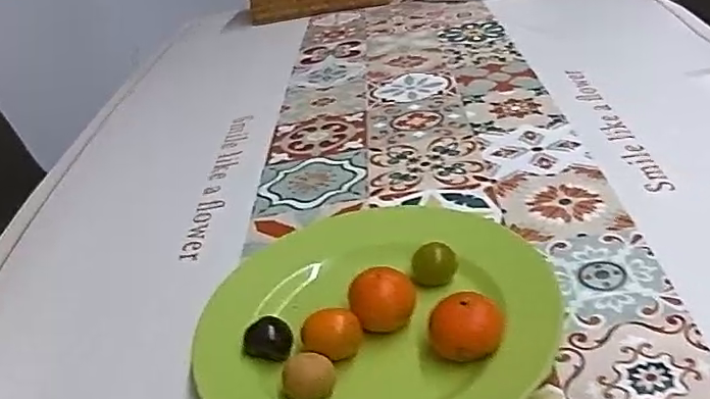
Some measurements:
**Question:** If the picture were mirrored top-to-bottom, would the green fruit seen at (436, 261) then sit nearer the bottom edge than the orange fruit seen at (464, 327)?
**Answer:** yes

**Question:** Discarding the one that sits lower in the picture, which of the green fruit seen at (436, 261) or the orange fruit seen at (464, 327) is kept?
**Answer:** the green fruit

